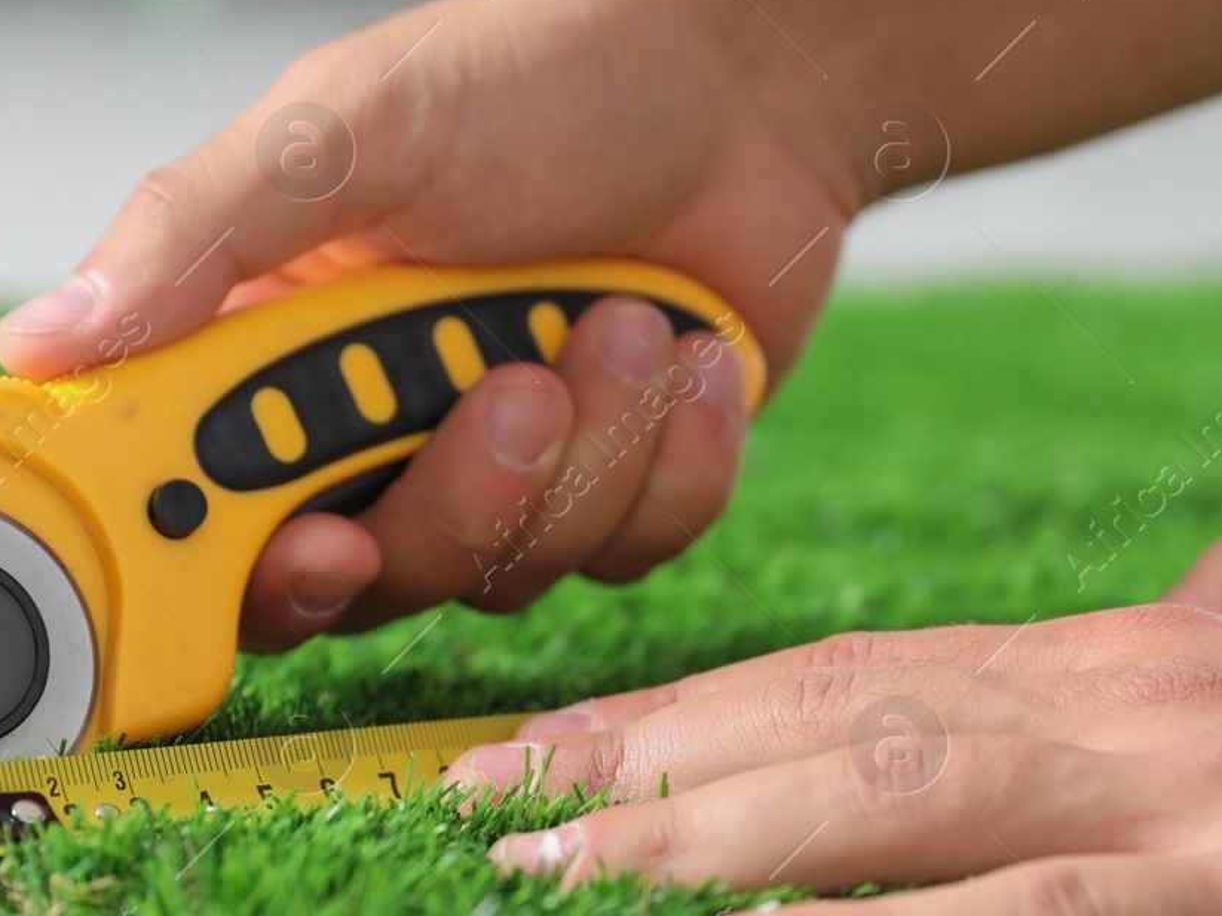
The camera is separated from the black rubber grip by 48 centimetres.
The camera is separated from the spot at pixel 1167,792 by 38 centimetres.
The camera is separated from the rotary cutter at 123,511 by 44 centimetres.
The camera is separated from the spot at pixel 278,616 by 47 centimetres.
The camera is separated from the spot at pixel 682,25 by 52 centimetres.
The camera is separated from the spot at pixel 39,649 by 43 centimetres.
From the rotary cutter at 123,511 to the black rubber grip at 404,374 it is 6 centimetres.
